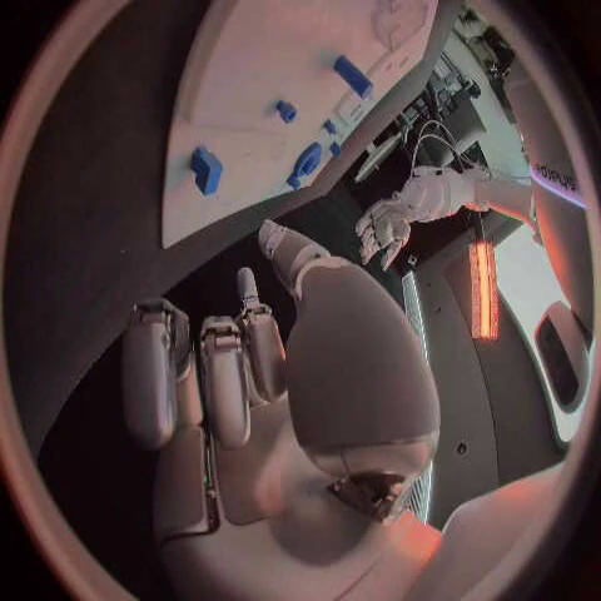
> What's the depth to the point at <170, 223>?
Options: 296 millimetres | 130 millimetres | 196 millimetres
130 millimetres
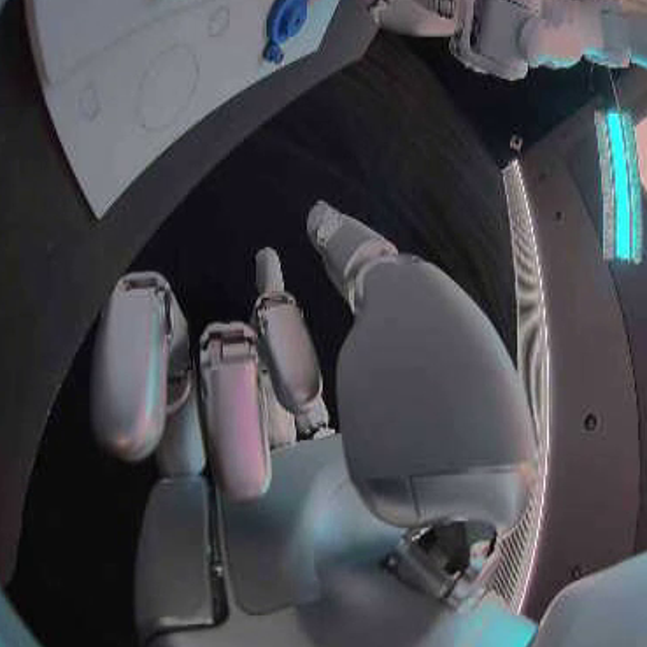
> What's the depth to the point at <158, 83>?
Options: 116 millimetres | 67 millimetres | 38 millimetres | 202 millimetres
116 millimetres
